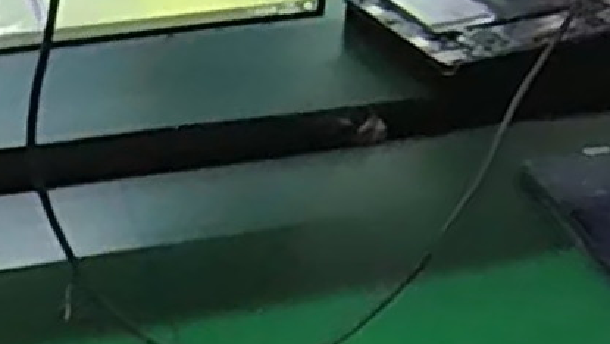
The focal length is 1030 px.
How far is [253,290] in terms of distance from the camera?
25.55 inches

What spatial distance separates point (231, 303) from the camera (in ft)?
2.087

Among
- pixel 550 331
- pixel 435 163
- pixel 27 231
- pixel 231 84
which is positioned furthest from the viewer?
pixel 231 84

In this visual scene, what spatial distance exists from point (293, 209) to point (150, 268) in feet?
0.391

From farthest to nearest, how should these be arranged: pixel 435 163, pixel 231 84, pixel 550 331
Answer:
pixel 231 84
pixel 435 163
pixel 550 331

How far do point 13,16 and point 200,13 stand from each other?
12.3 cm

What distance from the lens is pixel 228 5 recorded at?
70.7cm

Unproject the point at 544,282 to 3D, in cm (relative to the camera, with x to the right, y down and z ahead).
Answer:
(15.4, 7.1, 65.9)

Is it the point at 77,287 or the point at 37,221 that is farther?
the point at 37,221

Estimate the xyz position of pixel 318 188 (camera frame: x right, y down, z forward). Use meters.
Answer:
(0.010, 0.012, 0.747)

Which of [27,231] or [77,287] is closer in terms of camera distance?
[77,287]

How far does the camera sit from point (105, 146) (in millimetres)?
752

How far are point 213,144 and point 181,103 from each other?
10.0 centimetres

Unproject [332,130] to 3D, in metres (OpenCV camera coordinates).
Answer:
(0.022, -0.032, 0.791)

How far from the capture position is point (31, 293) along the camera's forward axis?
0.625 m

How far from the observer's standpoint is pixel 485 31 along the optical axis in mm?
911

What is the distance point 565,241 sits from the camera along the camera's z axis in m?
0.692

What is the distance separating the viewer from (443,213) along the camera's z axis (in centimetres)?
72.1

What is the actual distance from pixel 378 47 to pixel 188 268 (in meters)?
0.355

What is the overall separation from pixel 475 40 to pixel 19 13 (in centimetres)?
40.0

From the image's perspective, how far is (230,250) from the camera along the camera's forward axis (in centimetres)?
68.8

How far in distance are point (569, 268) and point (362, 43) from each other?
34.8 cm

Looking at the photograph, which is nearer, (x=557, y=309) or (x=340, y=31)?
(x=557, y=309)
